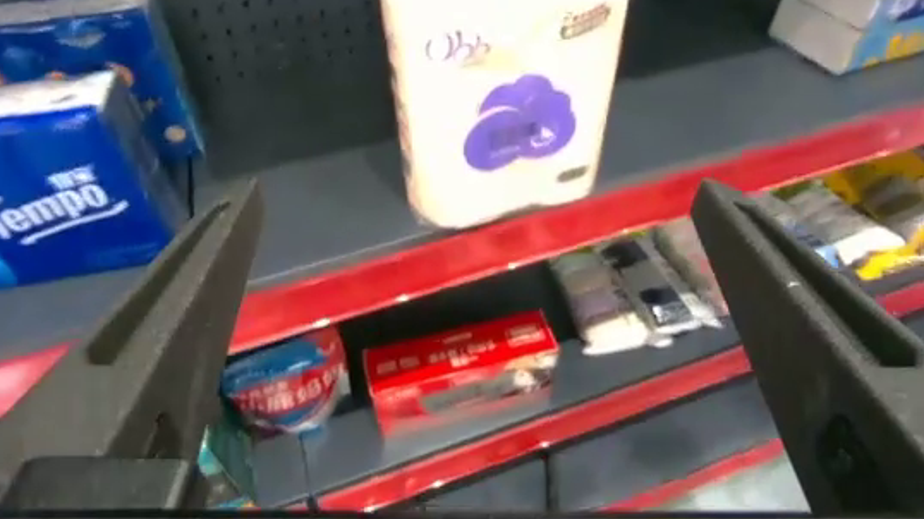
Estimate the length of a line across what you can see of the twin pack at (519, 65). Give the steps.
Actual size ≈ 15.7 cm
Edges: (390, 65), (617, 65)
Apparent size = 617 - 390 = 227 px
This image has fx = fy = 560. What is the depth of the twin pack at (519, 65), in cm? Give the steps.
Distance = focal length × actual size / apparent size = 560 × 15.7 / 227 = 38.7 cm
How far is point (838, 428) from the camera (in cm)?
7.9
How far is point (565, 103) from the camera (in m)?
0.39
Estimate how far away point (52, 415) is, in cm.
7.1
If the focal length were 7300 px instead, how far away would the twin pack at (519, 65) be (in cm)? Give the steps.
Distance = focal length × actual size / apparent size = 7300 × 15.7 / 227 = 504.9 cm
